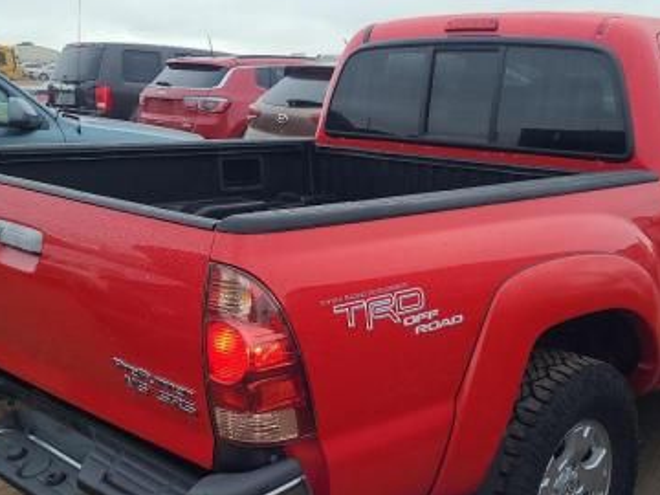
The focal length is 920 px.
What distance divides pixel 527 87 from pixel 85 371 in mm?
2015

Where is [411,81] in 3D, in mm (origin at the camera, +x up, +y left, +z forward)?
(704, -349, 3929)

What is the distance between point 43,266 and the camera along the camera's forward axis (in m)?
2.40

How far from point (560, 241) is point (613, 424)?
2.22 ft

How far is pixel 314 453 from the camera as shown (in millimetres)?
2014

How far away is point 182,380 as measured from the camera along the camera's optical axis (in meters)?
2.05

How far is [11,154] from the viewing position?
345 cm

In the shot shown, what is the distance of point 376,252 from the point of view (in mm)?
2095

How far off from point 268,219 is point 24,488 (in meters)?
1.04

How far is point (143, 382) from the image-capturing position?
2.17m

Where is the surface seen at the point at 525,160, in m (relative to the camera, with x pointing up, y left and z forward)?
(0.34, -0.75, 3.51)

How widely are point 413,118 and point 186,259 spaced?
6.87ft

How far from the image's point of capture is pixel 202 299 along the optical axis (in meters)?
1.97

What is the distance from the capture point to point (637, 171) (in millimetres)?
3046

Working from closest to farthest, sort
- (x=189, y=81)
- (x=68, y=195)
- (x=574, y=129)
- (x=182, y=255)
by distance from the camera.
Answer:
1. (x=182, y=255)
2. (x=68, y=195)
3. (x=574, y=129)
4. (x=189, y=81)

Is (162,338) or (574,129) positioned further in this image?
(574,129)

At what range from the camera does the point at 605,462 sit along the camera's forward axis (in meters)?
2.87

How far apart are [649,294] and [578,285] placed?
45 cm

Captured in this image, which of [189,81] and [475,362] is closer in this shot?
[475,362]

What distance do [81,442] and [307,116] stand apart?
283 inches

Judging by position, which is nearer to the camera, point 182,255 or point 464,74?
point 182,255

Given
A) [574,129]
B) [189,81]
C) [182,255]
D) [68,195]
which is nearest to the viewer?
[182,255]

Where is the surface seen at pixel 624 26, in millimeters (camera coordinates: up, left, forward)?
(799, -1062, 3275)
